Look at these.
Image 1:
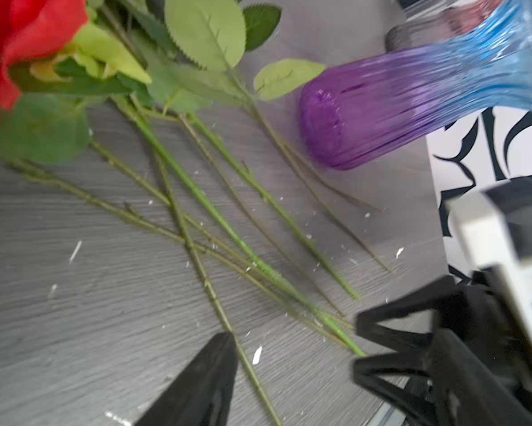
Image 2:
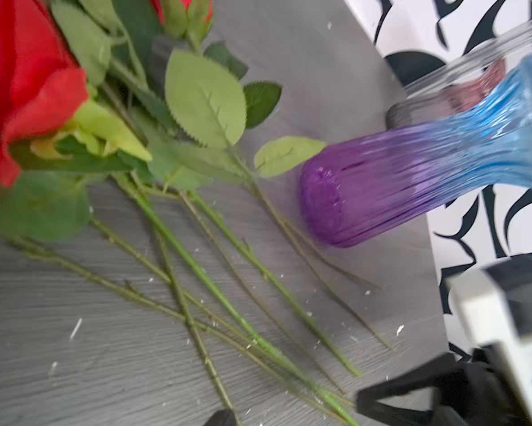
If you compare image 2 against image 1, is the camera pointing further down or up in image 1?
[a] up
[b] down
b
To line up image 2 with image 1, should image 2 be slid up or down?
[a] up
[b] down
a
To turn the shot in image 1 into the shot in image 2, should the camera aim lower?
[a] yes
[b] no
b
